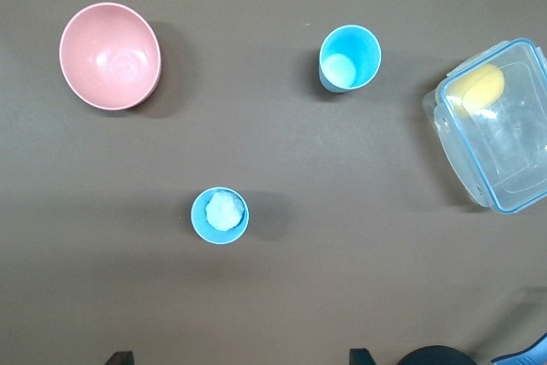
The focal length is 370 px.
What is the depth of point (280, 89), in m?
0.534
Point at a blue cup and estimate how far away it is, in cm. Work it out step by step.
Location: (350, 52)
Endpoints: (350, 24), (350, 90)
Apparent size = 90 - 24 = 66 px
Actual size: about 9.2 cm
Depth = focal length * actual size / apparent size = 370 * 9.2 / 66 = 51.6 cm
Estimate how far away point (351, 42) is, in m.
0.485
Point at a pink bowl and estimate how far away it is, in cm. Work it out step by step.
Location: (110, 63)
Endpoints: (59, 56), (159, 56)
Apparent size = 159 - 59 = 100 px
Actual size: about 13.2 cm
Depth = focal length * actual size / apparent size = 370 * 13.2 / 100 = 48.8 cm
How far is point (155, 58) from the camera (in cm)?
50.0
